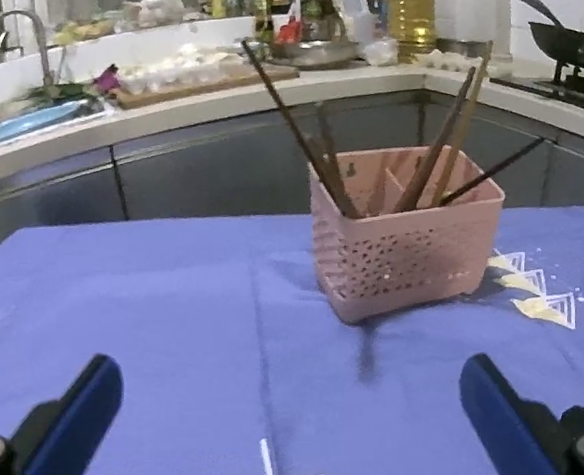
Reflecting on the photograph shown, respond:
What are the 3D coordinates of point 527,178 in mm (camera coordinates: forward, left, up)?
(798, -517, 133)

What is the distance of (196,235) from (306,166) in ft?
1.458

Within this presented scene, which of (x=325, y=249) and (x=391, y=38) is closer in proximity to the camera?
(x=325, y=249)

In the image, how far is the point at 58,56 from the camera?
3.147ft

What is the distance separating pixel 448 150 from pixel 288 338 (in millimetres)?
246

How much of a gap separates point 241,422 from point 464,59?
3.686 ft

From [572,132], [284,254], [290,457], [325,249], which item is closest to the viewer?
[290,457]

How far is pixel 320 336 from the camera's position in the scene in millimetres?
345

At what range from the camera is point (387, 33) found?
3.677ft

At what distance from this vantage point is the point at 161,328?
1.161 ft

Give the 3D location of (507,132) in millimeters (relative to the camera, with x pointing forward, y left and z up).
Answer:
(810, -476, 235)

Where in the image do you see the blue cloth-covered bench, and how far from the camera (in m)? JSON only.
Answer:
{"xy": [163, 334], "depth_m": 0.347}

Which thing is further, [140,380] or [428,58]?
[428,58]

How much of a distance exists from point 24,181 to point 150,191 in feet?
0.788

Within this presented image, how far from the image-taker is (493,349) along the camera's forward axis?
318 millimetres

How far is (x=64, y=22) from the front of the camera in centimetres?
105.5

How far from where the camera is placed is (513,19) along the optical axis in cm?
114.0

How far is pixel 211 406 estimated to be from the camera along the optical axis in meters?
0.282
